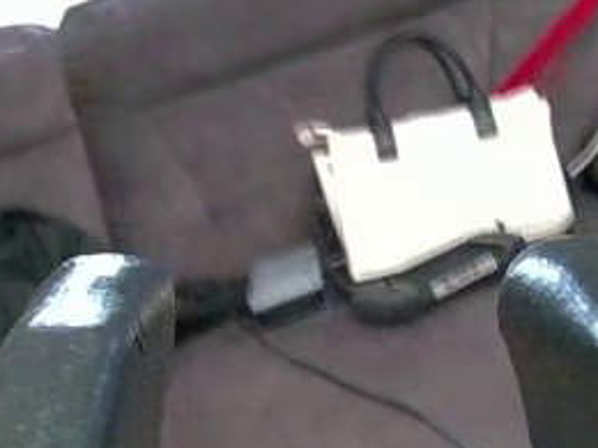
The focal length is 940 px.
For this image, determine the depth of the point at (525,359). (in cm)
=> I'd say 10.4 cm.
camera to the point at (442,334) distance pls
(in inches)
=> Approximately 38.2 in.
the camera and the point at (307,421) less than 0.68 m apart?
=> No
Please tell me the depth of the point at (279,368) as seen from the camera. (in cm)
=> It's 100.3 cm away.
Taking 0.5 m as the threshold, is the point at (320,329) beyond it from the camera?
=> Yes
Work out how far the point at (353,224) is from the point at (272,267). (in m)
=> Approximately 0.117 m.
